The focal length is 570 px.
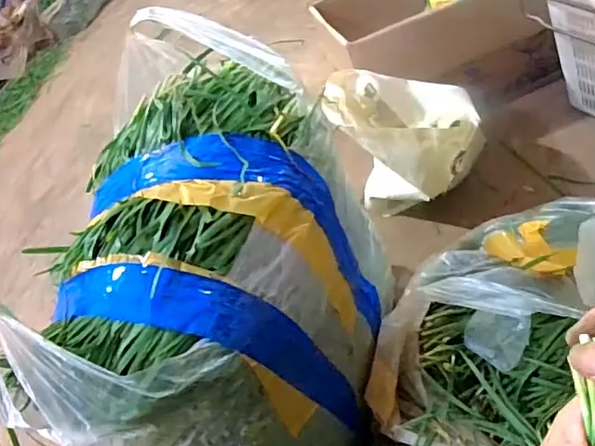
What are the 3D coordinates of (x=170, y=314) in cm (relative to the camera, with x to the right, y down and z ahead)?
(-12.6, 8.2, 54.2)

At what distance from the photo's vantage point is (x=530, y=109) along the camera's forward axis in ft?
3.962

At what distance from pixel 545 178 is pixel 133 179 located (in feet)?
2.668

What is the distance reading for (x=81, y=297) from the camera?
0.611m

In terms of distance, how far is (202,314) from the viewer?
0.542m

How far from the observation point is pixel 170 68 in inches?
30.76

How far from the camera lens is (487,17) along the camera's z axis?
1.058 meters

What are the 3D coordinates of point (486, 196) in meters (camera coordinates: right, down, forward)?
(0.382, -0.058, 1.124)

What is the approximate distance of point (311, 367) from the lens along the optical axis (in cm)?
66.2

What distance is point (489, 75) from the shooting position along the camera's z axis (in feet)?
3.796

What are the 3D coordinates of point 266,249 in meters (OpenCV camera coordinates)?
(-0.032, 0.027, 0.591)

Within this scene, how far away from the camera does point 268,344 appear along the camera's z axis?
0.589 meters

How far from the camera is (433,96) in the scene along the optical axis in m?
1.042
